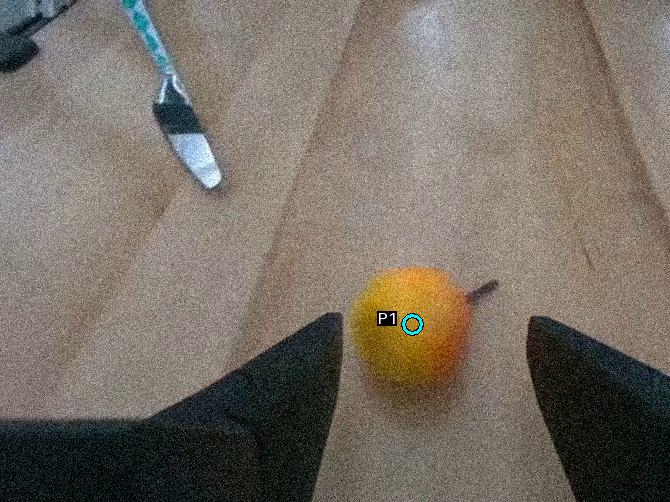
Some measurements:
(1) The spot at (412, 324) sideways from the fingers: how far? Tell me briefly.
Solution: Should be 0.008 m left.
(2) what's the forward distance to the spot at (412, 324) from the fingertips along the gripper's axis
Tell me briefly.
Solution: 0.006 m from the fingertips.
